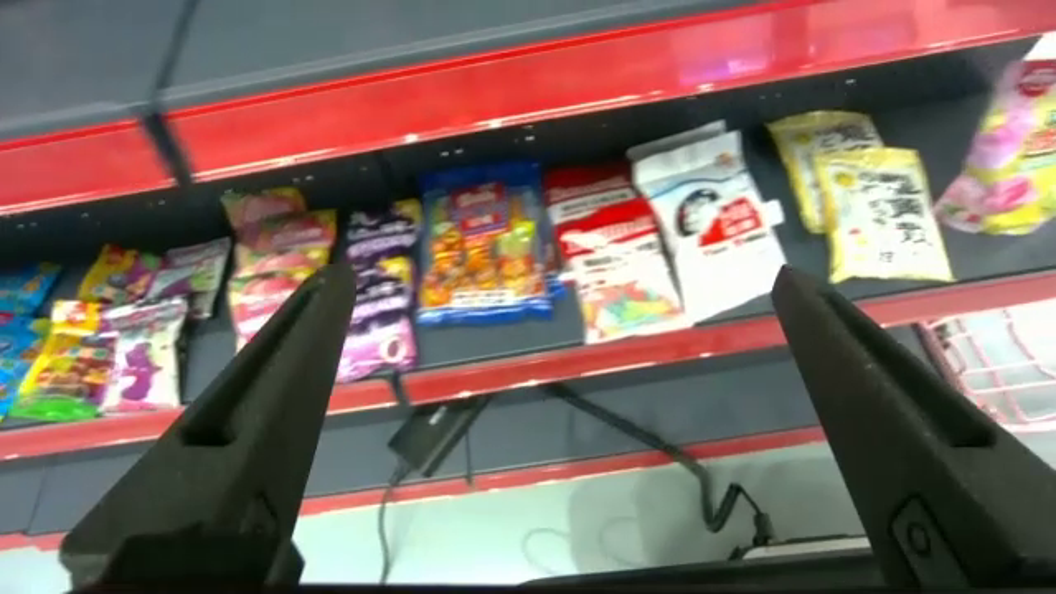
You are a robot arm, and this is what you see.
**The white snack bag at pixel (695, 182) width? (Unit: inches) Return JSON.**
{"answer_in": 4.9}

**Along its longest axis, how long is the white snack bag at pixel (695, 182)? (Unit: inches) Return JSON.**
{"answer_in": 8.2}

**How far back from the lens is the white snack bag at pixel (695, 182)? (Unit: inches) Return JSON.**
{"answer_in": 26.4}

